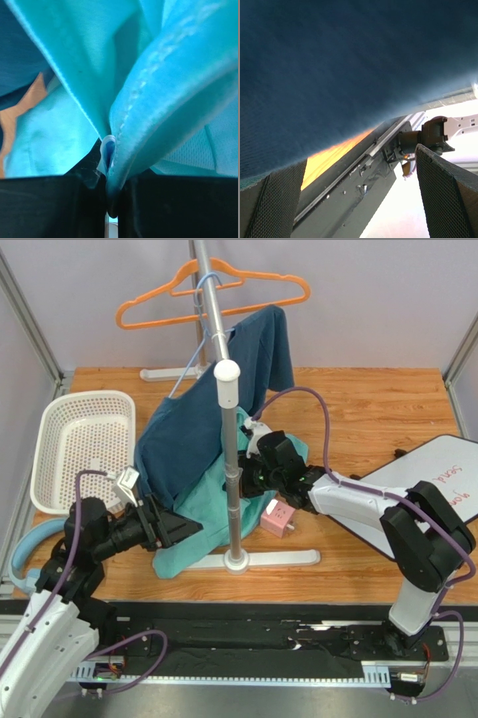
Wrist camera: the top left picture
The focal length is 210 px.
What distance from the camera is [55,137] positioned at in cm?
21.6

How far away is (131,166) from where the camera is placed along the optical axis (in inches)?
3.51

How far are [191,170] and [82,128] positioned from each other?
10.9 centimetres

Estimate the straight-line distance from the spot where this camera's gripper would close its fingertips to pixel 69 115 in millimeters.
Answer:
85

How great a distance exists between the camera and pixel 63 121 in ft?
0.712

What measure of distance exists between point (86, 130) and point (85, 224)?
0.168 meters

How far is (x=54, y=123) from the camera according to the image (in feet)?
0.714

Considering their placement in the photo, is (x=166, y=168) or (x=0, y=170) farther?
(x=0, y=170)

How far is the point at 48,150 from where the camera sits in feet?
0.709

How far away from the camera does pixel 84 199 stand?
0.044 meters

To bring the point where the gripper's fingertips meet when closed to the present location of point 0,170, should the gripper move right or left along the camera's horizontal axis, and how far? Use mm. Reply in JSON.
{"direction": "left", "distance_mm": 201}

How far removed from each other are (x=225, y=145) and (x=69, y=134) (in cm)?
14.3

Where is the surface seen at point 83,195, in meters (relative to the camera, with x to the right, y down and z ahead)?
(-0.007, 0.015, 0.042)

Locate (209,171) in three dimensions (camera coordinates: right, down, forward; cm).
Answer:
(7.4, 4.3, 17.5)

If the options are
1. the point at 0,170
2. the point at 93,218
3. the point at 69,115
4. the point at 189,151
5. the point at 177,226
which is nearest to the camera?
the point at 177,226

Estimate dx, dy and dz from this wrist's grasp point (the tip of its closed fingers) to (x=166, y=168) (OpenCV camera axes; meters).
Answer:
(0.043, 0.025, 0.031)

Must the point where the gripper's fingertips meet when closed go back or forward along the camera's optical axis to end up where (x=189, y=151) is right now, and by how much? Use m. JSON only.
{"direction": "forward", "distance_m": 0.028}

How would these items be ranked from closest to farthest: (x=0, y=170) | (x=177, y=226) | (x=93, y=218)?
1. (x=177, y=226)
2. (x=93, y=218)
3. (x=0, y=170)

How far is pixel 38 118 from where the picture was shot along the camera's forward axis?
0.220m

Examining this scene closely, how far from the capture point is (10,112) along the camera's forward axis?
34.4 cm

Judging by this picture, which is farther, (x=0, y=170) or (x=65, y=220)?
(x=0, y=170)

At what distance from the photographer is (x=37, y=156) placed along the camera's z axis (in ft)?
0.712

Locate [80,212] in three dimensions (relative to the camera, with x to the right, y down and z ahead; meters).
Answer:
(-0.008, 0.019, 0.043)

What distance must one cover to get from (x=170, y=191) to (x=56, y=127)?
19.8cm

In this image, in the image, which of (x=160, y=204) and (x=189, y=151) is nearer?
(x=160, y=204)
